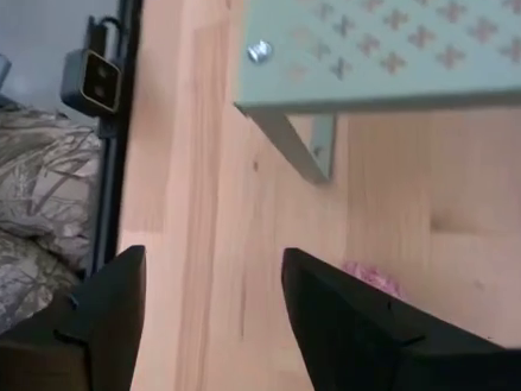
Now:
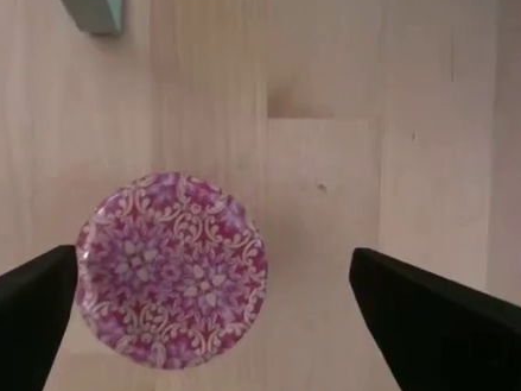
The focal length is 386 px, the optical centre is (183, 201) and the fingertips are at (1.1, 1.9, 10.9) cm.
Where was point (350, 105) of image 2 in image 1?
[502, 226]
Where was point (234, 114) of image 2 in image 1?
[404, 229]
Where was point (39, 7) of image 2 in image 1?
[284, 169]
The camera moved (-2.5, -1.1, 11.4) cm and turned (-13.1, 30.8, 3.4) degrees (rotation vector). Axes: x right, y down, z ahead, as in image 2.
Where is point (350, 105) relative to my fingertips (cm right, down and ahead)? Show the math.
Same point in image 1: (502, 226)
Lens distortion: small
Corrected for the turn = (502, 226) rotated by (13.1, -30.8, -3.4) degrees = (243, 130)
Parallax in x = 243 - 350 = -107 px
Pixels from centre = 243 - 183 = 60 px
Depth = (focal length * move right - pixels from centre * move ahead) / parallax = (386 * (-2.5) - 60 * 11.4) / (-107) = (-965 - 684) / (-107) = -1649 / (-107) = 15.4 cm
Right of the camera = (x - centre x) * depth / focal length = (350 - 183) * 15.4 / 386 = 6.7 cm
Down from the camera = (y - centre y) * depth / focal length = (105 - 201) * 15.4 / 386 = -3.8 cm
From the fingertips = (right, down, depth) - fingertips = (6.7, -3.8, 15.4) - (1.1, 1.9, 10.9) = (5.6, -5.7, 4.5) cm
Is that point where the fingertips would close? no
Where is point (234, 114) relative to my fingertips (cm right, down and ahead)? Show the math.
Same point in image 1: (404, 229)
Lens distortion: small
Corrected for the turn = (404, 229) rotated by (13.1, -30.8, -3.4) degrees = (175, 135)
Parallax in x = 175 - 234 = -59 px
Pixels from centre = 175 - 183 = -8 px
Depth = (focal length * move right - pixels from centre * move ahead) / parallax = (386 * (-2.5) - (-8) * 11.4) / (-59) = (-965 - (-91.2)) / (-59) = -873.8 / (-59) = 14.8 cm
Right of the camera = (x - centre x) * depth / focal length = (234 - 183) * 14.8 / 386 = 2.0 cm
Down from the camera = (y - centre y) * depth / focal length = (114 - 201) * 14.8 / 386 = -3.3 cm
From the fingertips = (right, down, depth) - fingertips = (2.0, -3.3, 14.8) - (1.1, 1.9, 10.9) = (0.9, -5.2, 3.9) cm
Is that point where the fingertips would close? no
